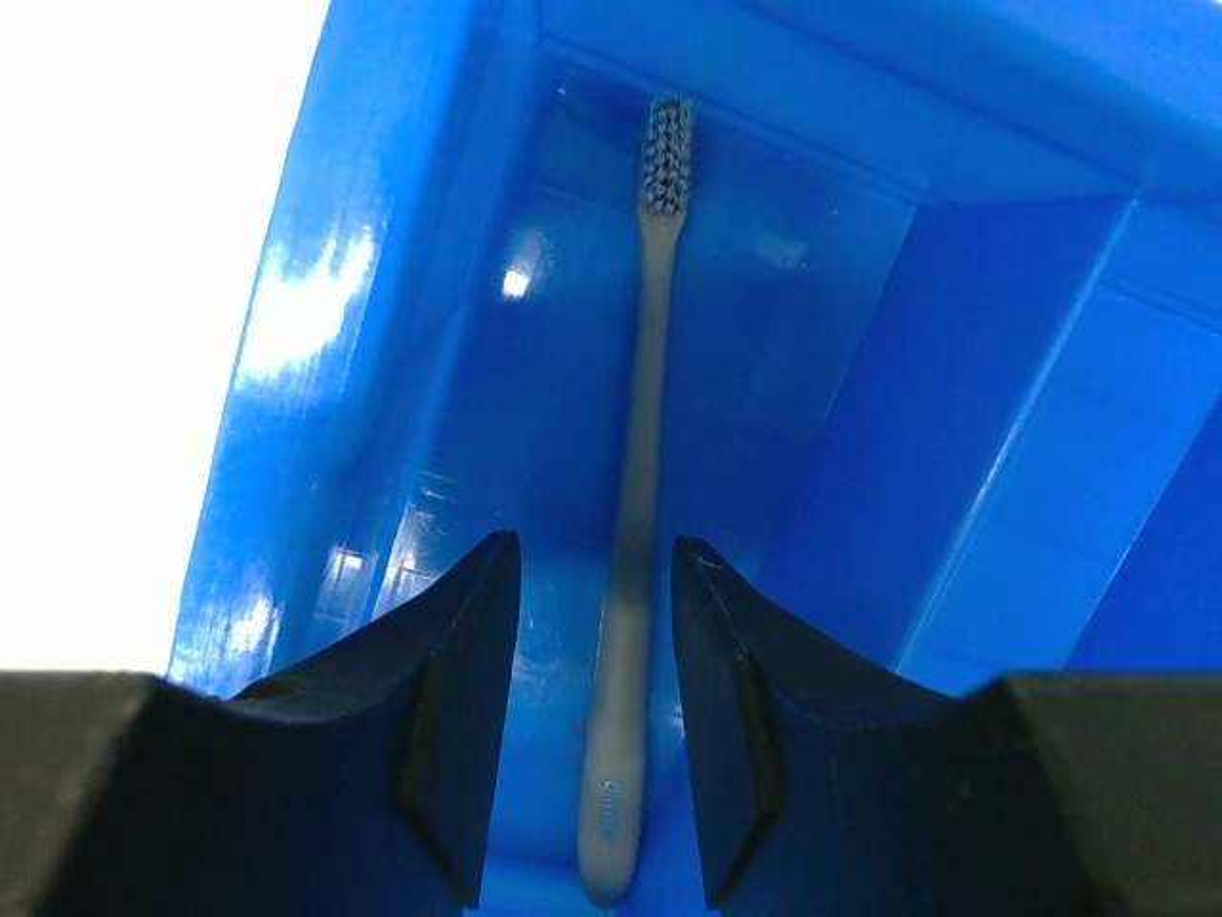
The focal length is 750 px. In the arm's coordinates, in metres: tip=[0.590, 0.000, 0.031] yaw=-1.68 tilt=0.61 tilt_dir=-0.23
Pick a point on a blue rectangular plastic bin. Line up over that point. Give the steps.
Blue rectangular plastic bin: pixel (863, 434)
Going straight down, the gripper lands at: (588, 526)
Offset right in the image ≈ 0.054 m
Offset up in the image ≈ 0.023 m
Image right, in the arm's axes = (cos(yaw), sin(yaw)) = (cos(-1.68), sin(-1.68)) = (-0.109, -0.994)
Image up, in the arm's axes = (-sin(yaw), cos(yaw)) = (0.994, -0.109)
Move = offset right * image right + offset up * image up = 0.054 * (-0.109, -0.994) + 0.023 * (0.994, -0.109) = (0.017, -0.056) m
Target = tip + move = (0.590, 0.000) + (0.017, -0.056) = (0.607, -0.056) m
Length of the move = sqrt(0.017^2 + (-0.056)^2) = 0.059 m
Lined up before the move (within 0.02 m)? 0.059 >= 0.02, so no
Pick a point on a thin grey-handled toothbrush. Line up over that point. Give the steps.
Thin grey-handled toothbrush: pixel (613, 778)
Going straight down, the gripper lands at: (588, 526)
Offset right in the image ≈ 0.005 m
Offset up in the image ≈ -0.057 m
Image right, in the arm's axes = (cos(yaw), sin(yaw)) = (cos(-1.68), sin(-1.68)) = (-0.109, -0.994)
Image up, in the arm's axes = (-sin(yaw), cos(yaw)) = (0.994, -0.109)
Move = offset right * image right + offset up * image up = 0.005 * (-0.109, -0.994) + (-0.057) * (0.994, -0.109) = (-0.057, 0.001) m
Target = tip + move = (0.590, 0.000) + (-0.057, 0.001) = (0.533, 0.001) m
Length of the move = sqrt((-0.057)^2 + 0.001^2) = 0.057 m
Lined up before the move (within 0.02 m)? 0.057 >= 0.02, so no
